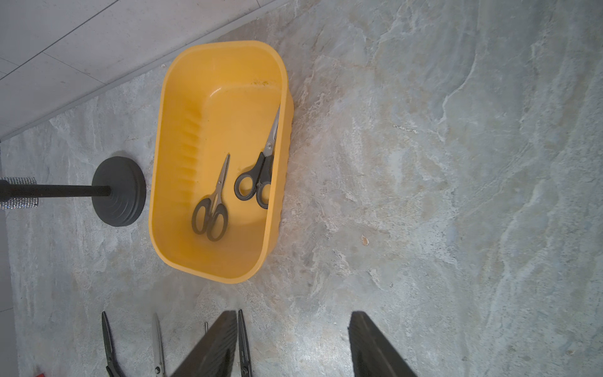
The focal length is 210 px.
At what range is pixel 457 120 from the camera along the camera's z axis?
0.744 feet

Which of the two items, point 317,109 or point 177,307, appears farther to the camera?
point 177,307

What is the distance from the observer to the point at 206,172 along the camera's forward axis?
0.325 m

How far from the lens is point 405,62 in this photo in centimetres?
24.2

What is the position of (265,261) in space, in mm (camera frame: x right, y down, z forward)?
(-38, 80, 295)

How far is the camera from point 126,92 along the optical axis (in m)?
0.382

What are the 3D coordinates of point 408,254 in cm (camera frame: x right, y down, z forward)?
(13.3, 5.9, 24.1)

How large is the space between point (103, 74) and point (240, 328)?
48.6cm

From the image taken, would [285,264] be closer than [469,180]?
No

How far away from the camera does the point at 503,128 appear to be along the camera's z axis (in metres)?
0.215

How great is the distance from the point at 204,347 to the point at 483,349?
29.1cm

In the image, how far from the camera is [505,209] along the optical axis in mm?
214

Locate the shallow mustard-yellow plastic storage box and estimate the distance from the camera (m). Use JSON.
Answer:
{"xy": [173, 162], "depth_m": 0.292}

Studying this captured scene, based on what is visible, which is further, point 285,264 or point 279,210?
point 285,264

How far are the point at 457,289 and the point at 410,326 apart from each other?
0.207 feet

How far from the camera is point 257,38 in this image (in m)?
0.301

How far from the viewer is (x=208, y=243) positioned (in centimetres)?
31.7

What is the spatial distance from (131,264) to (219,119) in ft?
0.943
